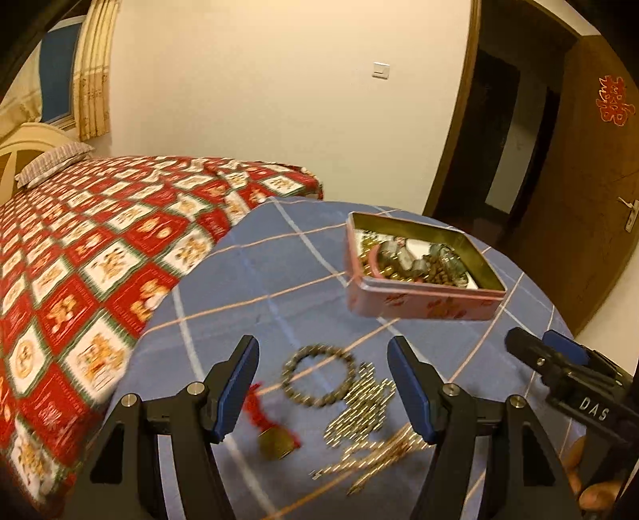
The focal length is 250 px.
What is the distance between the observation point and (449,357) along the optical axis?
0.217 metres

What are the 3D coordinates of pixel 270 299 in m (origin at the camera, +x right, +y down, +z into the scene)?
(-0.052, 0.024, 0.244)

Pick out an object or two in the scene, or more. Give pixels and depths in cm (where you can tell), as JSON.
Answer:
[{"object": "red patterned cover", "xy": [100, 260]}, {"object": "pink tin", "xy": [419, 308], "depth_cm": 24.3}, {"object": "dark beaded bracelet", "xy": [320, 376]}, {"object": "wooden door", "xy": [591, 180]}, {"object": "gold bell", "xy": [272, 434], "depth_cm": 14.2}, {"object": "blue checked cloth", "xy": [260, 272], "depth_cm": 27.0}]

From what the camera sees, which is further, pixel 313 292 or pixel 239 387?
pixel 313 292

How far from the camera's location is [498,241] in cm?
207.8

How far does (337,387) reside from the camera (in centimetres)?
18.5

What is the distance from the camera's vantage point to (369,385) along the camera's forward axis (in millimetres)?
185

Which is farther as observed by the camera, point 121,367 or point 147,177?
point 147,177

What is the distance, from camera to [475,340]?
23.7 centimetres

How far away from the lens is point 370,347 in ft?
0.721

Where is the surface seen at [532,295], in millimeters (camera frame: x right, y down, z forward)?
(364, 33, 308)

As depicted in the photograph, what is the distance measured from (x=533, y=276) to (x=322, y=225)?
152.3cm

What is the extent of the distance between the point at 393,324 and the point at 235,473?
0.658 feet

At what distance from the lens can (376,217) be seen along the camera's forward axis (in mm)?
339

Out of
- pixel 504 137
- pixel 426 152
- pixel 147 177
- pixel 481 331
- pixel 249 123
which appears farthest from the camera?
pixel 504 137

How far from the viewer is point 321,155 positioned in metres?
1.356

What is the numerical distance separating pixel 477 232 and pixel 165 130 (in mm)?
3012

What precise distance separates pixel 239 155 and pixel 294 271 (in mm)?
1532
